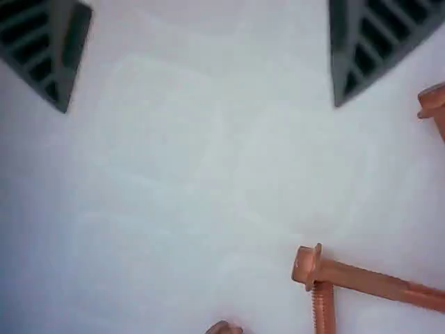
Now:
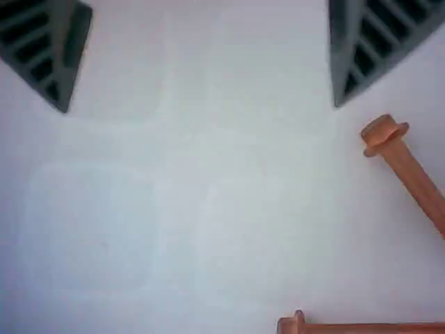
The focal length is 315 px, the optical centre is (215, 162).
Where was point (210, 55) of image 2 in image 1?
[213, 92]
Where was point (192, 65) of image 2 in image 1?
[194, 95]
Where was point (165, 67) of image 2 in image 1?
[169, 89]
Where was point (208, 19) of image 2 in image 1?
[220, 61]
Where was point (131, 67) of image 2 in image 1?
[138, 79]
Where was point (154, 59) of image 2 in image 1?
[161, 79]
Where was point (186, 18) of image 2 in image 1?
[201, 53]
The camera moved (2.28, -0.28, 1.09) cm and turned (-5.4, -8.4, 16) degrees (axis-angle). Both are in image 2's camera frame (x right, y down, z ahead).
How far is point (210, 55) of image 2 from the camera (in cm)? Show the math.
Match in image 1: (213, 92)
Lens distortion: small
Corrected for the turn = (213, 92) rotated by (5.4, 8.4, -16) degrees = (235, 57)
Parallax in x = 235 - 210 = 25 px
Pixels from centre = 235 - 215 = 20 px
Depth = (focal length * move right - pixels from centre * move ahead) / parallax = (315 * 2.28 - 20 * 1.09) / 25 = (718.2 - 21.8) / 25 = 696.4 / 25 = 27.9 cm
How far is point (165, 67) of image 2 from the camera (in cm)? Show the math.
Match in image 1: (169, 89)
Lens distortion: small
Corrected for the turn = (169, 89) rotated by (5.4, 8.4, -16) degrees = (192, 68)
Parallax in x = 192 - 165 = 27 px
Pixels from centre = 192 - 215 = -23 px
Depth = (focal length * move right - pixels from centre * move ahead) / parallax = (315 * 2.28 - (-23) * 1.09) / 27 = (718.2 - (-25.07)) / 27 = 743.27 / 27 = 27.5 cm
